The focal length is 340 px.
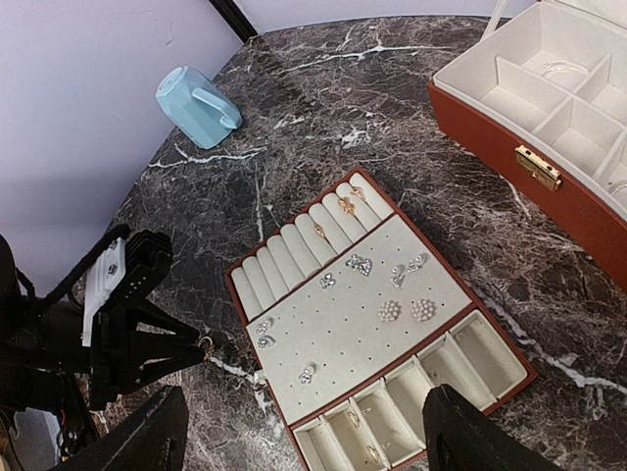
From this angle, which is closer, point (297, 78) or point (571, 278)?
point (571, 278)

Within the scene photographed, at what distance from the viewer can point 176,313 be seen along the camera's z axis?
345 millimetres

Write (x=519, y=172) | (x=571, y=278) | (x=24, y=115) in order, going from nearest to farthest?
(x=571, y=278), (x=519, y=172), (x=24, y=115)

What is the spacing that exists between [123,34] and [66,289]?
522mm

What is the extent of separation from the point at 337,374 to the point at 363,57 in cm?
37.9

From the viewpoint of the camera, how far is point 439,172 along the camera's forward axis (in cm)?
26.6

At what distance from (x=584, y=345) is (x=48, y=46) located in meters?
0.765

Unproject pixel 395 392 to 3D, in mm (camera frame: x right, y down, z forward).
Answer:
(58, 100, 194)

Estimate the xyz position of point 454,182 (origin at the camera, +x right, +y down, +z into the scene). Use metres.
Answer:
(0.123, -0.044, 0.255)

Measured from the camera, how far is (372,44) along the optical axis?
0.400 meters

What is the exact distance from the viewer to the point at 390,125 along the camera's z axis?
318mm

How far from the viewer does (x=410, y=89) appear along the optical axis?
32.7 cm

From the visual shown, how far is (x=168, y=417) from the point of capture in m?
0.084

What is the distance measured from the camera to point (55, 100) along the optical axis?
0.434 metres

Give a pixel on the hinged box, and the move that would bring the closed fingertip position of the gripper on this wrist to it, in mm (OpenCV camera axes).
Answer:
[554,201], offset (170, -75, 91)

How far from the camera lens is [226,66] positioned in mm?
603

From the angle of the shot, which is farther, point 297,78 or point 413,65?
point 297,78

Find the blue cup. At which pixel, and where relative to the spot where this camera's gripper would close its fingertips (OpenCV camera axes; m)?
[197, 106], offset (-0.143, -0.224, 0.315)

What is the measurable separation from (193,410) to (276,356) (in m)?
0.121
